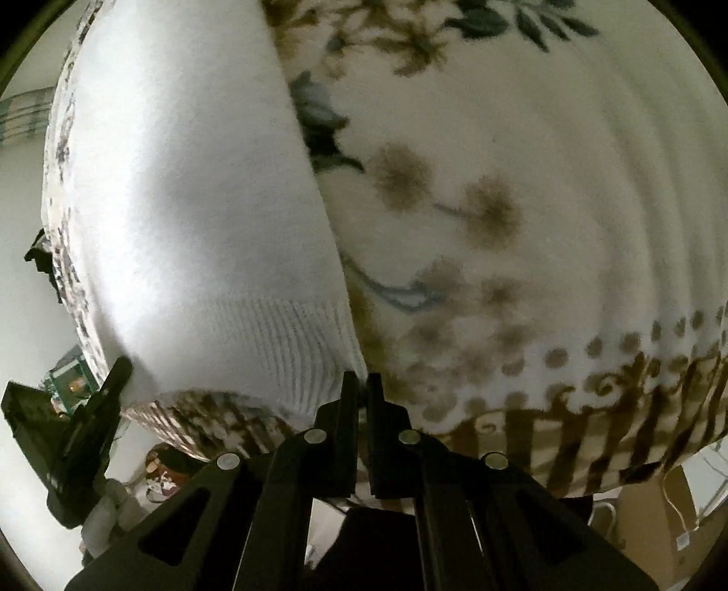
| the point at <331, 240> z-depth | 4.6 inches. |
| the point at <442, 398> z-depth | 5.3 inches. |
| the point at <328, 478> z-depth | 2.6 inches. |
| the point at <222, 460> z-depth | 2.6 inches. |
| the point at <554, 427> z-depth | 4.7 inches. |
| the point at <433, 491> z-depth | 2.1 inches. |
